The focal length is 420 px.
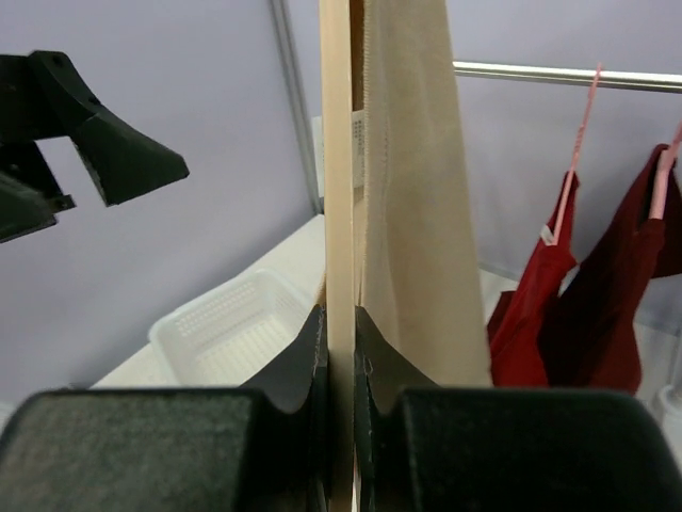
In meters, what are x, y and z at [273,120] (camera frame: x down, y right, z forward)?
(-0.332, -0.170, 0.985)

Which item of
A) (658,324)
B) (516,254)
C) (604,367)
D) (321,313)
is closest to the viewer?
(321,313)

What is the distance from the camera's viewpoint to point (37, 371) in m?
0.765

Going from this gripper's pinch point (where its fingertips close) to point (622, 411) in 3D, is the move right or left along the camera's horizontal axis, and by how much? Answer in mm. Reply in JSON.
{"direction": "right", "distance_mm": 24}

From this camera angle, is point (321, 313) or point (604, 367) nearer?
point (321, 313)

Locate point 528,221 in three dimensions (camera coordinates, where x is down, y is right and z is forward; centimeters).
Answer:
(-7.7, 35.7, 81.3)

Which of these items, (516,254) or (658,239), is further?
(516,254)

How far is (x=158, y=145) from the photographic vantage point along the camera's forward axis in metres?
0.267

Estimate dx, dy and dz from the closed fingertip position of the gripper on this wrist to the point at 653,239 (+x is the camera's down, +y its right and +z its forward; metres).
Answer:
(-0.039, 0.284, 0.228)

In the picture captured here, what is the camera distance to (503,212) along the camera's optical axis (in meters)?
0.837

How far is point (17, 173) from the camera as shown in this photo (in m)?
0.257

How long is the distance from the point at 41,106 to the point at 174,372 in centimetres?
50.4

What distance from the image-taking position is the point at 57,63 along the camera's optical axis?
0.270 meters

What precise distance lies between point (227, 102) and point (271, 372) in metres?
0.898

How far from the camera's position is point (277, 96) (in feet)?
3.183

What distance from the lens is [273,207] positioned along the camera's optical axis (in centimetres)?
107.9

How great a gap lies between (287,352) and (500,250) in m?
0.870

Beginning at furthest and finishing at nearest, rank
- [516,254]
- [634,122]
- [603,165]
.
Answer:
[516,254], [603,165], [634,122]

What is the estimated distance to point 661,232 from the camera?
38.0cm

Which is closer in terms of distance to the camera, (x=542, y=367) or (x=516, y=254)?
(x=542, y=367)

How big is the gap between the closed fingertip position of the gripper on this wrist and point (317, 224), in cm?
99.4

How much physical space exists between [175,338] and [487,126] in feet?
2.281

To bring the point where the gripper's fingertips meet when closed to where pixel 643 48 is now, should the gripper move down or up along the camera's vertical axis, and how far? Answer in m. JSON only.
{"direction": "up", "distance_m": 0.304}

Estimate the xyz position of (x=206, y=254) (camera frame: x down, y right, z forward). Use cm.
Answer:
(-1.4, -32.3, 96.7)

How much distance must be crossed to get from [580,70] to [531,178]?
32.7 centimetres

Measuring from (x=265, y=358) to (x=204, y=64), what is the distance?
1.914 feet

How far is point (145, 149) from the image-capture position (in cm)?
26.6
